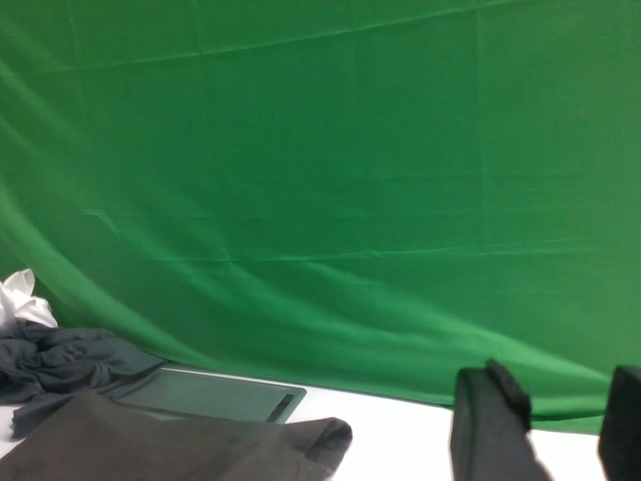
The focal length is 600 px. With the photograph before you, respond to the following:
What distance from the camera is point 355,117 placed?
669 millimetres

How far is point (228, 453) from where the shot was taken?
2.090 ft

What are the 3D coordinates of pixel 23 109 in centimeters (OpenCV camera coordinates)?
(-42.4, -18.6, 87.6)

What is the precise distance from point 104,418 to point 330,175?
1.199ft

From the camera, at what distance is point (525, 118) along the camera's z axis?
60.0 centimetres

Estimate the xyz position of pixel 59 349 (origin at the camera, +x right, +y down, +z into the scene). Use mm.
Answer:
(-345, 144, 805)

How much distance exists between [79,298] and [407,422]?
19.94 inches

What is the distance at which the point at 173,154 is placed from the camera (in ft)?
2.562

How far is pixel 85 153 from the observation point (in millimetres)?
842

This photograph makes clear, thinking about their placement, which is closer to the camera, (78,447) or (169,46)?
(78,447)

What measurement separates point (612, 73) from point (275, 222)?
0.397 metres

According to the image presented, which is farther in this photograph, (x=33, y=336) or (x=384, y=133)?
(x=33, y=336)

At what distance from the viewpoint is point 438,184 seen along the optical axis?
2.148ft

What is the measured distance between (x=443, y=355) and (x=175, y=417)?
323 mm

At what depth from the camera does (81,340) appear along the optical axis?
0.829 metres

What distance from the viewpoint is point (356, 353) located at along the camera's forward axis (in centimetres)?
74.9

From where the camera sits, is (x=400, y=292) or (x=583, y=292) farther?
(x=400, y=292)

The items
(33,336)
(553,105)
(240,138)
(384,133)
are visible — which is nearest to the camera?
(553,105)

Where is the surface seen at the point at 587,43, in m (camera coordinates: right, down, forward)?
(0.246, -0.181, 0.561)

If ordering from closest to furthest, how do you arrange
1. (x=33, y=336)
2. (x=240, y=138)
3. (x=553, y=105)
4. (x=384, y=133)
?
(x=553, y=105), (x=384, y=133), (x=240, y=138), (x=33, y=336)

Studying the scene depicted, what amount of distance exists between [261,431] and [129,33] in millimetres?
509

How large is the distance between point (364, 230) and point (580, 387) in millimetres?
294

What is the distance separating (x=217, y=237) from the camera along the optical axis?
0.785 meters
